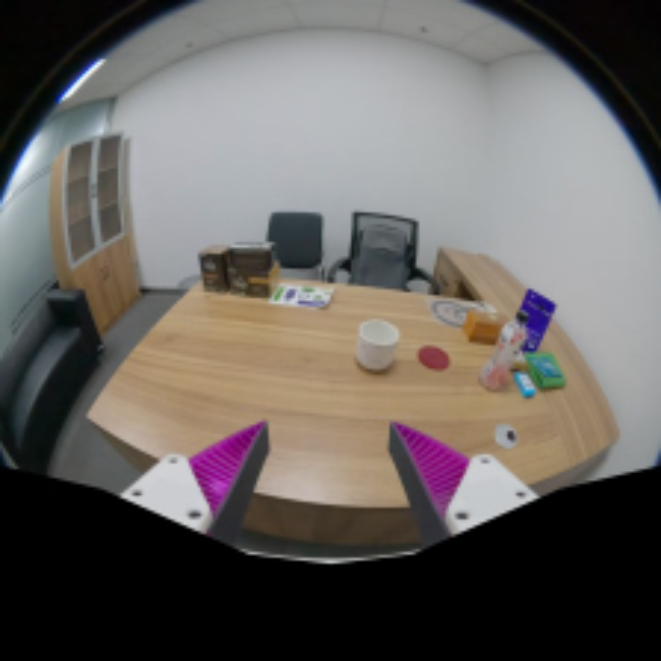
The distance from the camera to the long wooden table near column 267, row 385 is 526 mm.
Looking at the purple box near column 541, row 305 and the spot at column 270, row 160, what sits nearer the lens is the purple box near column 541, row 305.
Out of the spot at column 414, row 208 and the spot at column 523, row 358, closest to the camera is the spot at column 523, row 358.
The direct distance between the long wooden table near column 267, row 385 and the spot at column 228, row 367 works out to 110 mm.
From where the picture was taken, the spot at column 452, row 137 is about 1324 mm away.
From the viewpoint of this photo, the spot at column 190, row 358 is 567 mm away.
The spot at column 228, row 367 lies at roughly 558 mm from the camera.
